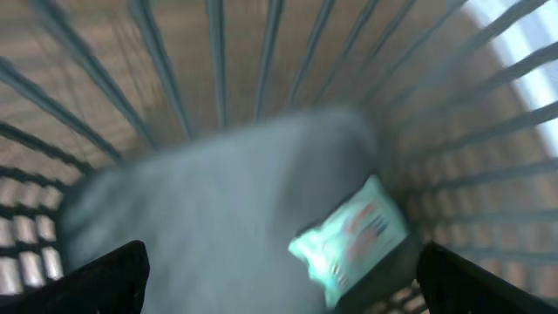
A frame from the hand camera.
Input: Which way is the snack bag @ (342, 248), left or right of the gripper jaws?
Output: right
Input: What's the z-distance of the snack bag from the camera? [cm]
Output: around 30.3 centimeters
